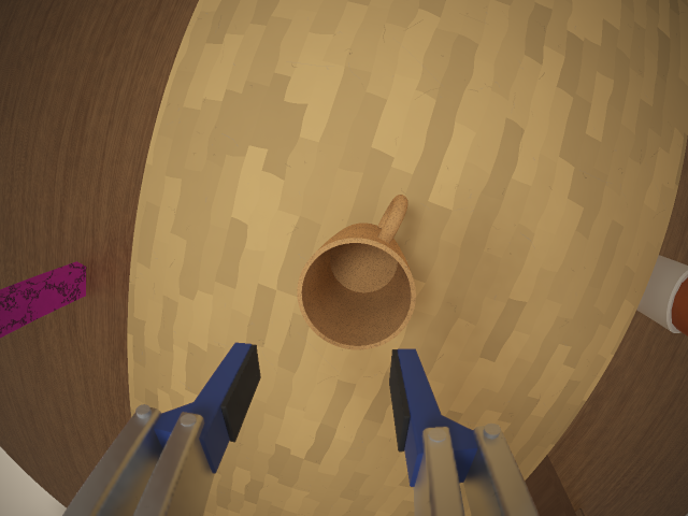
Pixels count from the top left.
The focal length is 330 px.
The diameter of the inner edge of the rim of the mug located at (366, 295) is 2.8 inches.
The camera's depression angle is 75°.
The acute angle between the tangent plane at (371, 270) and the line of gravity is 90°.
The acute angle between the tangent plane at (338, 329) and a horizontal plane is 89°.
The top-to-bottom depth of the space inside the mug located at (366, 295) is 4.0 inches.
